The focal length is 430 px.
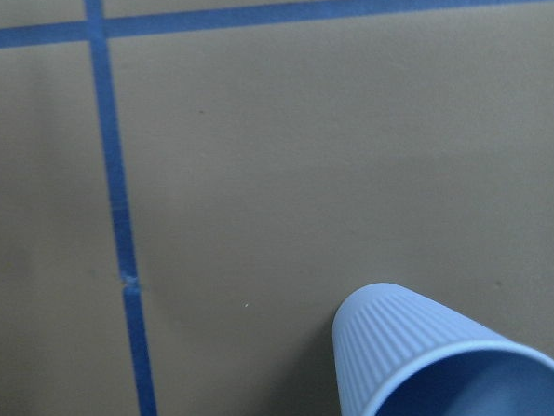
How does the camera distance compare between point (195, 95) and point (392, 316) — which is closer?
point (392, 316)

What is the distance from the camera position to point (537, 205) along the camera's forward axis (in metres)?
0.236

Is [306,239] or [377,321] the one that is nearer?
[377,321]

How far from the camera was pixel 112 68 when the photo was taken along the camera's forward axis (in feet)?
0.717

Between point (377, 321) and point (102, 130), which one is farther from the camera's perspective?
point (102, 130)

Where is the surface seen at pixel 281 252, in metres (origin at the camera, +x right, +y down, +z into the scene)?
(0.002, 0.024, 0.234)

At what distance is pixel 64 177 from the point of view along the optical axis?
224 mm

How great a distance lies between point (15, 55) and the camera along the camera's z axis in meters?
0.216

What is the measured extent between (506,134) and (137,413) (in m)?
0.252

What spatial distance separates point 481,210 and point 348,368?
12.2cm

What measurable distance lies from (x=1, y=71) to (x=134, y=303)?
0.448ft

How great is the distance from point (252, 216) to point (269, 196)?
0.046 feet

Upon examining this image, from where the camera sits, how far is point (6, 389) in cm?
23.3

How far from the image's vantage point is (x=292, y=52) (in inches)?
8.80

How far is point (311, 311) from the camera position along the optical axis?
0.238 m

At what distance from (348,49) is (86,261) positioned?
0.177m

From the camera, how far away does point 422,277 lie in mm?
239

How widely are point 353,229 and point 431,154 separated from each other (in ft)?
0.189

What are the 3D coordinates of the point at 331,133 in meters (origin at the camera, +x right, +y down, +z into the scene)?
(0.029, -0.039, 0.229)

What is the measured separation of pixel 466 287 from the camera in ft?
0.786

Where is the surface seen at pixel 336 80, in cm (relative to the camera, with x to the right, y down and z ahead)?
(3.1, -6.6, 22.6)
